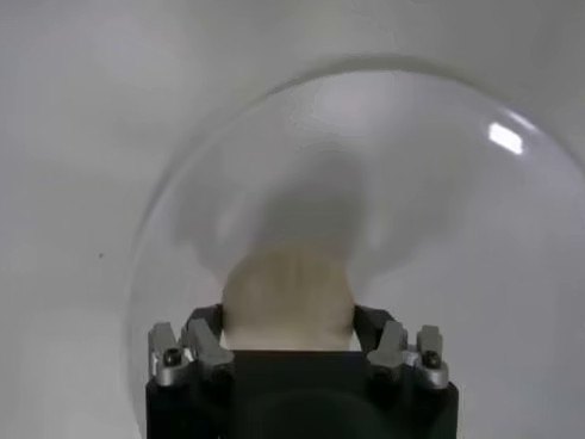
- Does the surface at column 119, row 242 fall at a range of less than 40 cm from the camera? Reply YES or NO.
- YES
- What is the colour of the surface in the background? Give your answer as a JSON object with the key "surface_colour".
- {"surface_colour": "greyish white"}
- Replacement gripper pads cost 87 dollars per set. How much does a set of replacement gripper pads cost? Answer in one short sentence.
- A set costs 87 dollars.
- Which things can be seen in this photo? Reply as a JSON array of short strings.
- ["robot gripper", "round pale beige object", "white plate", "white surface"]
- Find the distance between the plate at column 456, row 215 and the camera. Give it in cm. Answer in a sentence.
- The distance between the lens and the plate at column 456, row 215 is 26.8 cm.
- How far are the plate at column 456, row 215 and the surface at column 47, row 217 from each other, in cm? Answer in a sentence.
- The surface at column 47, row 217 lies at a distance from the plate at column 456, row 215 of about 27.6 cm.
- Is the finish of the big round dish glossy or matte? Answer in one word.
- Glossy
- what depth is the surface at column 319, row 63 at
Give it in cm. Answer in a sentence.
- From the lens, the surface at column 319, row 63 is about 26.6 cm away.
